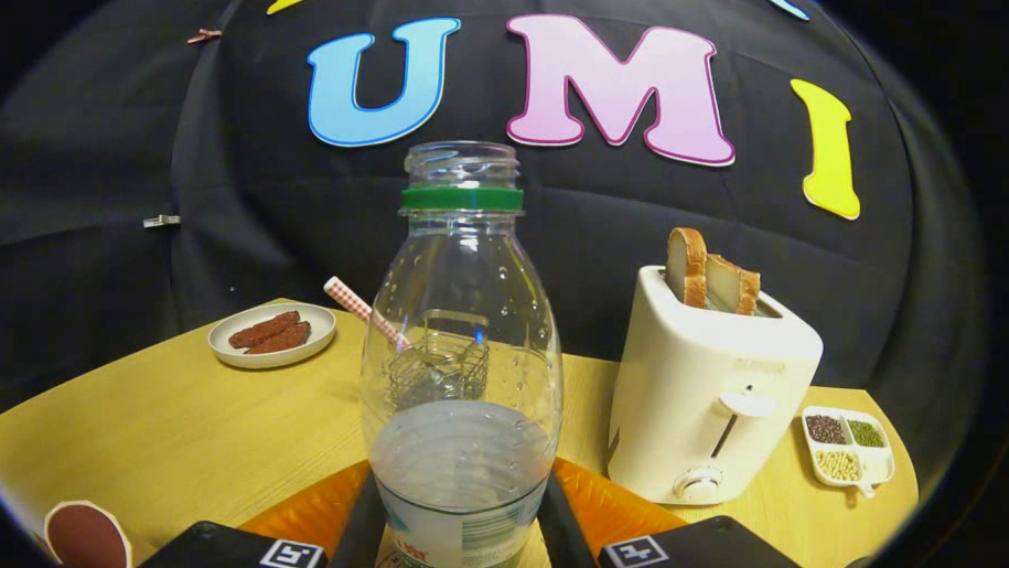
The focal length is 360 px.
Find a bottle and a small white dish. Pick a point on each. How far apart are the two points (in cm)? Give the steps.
Bottle: at (461, 354), depth ≈ 8.6 cm
Small white dish: at (319, 315), depth ≈ 57.3 cm
Gap in the image plane ≈ 24.3 cm
Depth gap = 57.3 - 8.6 = 48.7 cm
Straight-line distance = √(gap in the image plane² + depth gap²) = √(24.3² + 48.7²) = 54.4 cm
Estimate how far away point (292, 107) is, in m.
0.567
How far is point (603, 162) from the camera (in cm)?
43.2
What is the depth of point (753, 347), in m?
0.144
